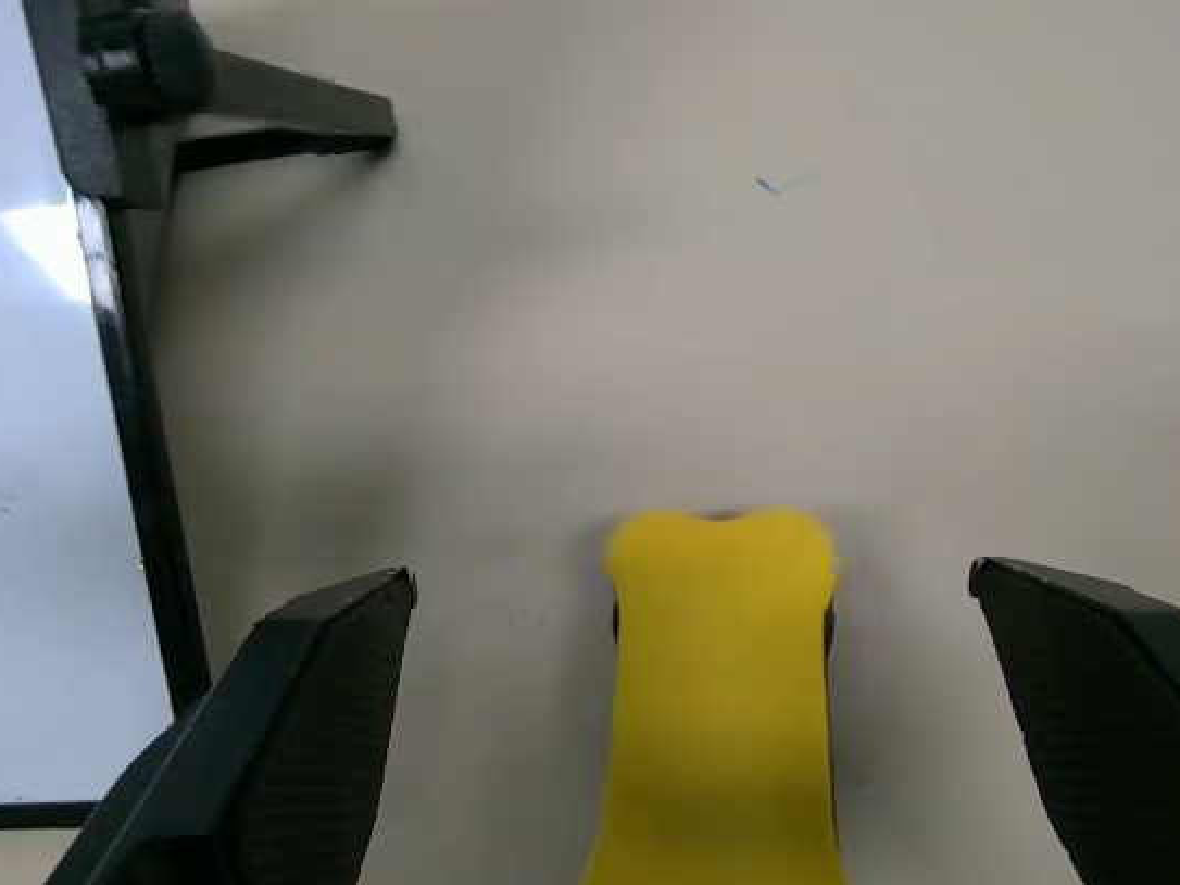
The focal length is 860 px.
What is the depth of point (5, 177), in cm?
11.0
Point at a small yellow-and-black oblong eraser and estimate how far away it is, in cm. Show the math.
Pixel: (720, 746)
Edges: (609, 756), (831, 756)
Size in pixels = 831 − 609 = 222 px
Physical size ≈ 3.1 cm
Distance = focal length × physical size ÷ size in pixels = 860 × 3.1 ÷ 222 = 12.0 cm
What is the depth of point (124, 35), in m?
0.093
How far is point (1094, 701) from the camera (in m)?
0.079
